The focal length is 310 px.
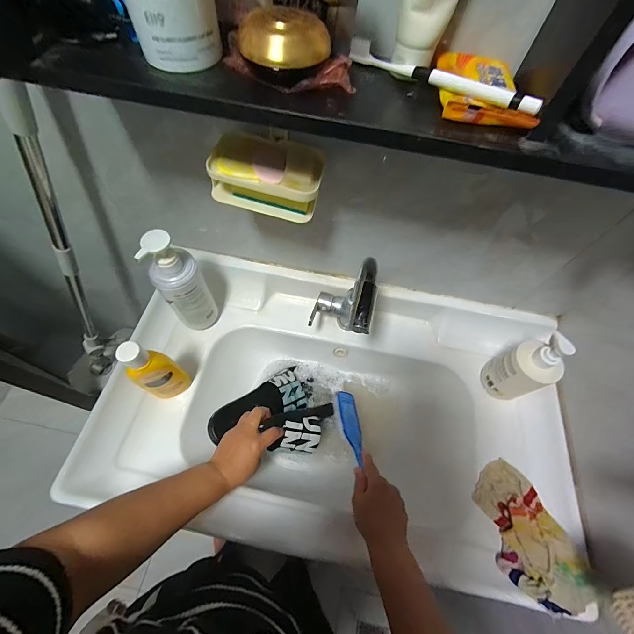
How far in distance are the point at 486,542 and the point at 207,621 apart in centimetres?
42.1

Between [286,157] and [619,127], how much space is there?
1.036 feet

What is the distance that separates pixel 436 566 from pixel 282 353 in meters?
0.474

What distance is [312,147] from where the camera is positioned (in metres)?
0.399

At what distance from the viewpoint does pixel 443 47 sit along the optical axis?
29.3cm

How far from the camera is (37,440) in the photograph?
4.352ft

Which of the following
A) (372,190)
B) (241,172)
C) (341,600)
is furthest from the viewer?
(341,600)

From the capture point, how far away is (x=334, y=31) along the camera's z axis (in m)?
0.288

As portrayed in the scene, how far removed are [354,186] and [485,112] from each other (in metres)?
0.224

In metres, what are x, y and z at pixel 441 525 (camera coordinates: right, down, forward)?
(0.206, 0.345, 0.510)

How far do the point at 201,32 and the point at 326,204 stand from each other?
258mm

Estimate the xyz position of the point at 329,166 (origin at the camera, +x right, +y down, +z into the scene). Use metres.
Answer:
(0.017, -0.212, 0.434)

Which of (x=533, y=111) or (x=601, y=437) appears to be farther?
(x=601, y=437)

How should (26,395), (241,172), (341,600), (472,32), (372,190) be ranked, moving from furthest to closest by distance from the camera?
1. (26,395)
2. (341,600)
3. (372,190)
4. (241,172)
5. (472,32)

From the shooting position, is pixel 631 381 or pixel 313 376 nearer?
pixel 631 381

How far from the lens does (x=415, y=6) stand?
0.253m

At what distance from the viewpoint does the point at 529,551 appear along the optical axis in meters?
0.459

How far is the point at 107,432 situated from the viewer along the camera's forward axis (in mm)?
533

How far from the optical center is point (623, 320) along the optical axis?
1.606 feet

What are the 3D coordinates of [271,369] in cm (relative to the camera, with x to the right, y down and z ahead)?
(-10.8, 12.4, 72.8)

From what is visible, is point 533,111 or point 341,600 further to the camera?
point 341,600

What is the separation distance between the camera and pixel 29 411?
135.6 centimetres

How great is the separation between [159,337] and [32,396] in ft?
4.047
